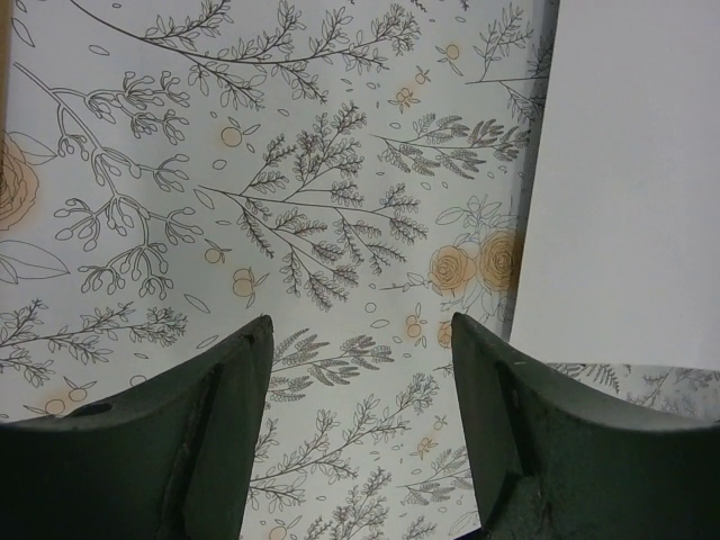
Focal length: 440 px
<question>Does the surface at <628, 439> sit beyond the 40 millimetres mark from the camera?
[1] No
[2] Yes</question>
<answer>2</answer>
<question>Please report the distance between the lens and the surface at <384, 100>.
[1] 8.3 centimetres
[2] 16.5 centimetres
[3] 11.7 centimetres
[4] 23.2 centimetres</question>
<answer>4</answer>
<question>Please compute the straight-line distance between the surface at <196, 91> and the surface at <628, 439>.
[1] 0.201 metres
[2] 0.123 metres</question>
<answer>1</answer>
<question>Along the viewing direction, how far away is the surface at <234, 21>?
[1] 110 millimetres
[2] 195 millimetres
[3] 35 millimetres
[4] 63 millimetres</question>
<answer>2</answer>
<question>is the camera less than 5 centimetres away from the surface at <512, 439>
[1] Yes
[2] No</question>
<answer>2</answer>
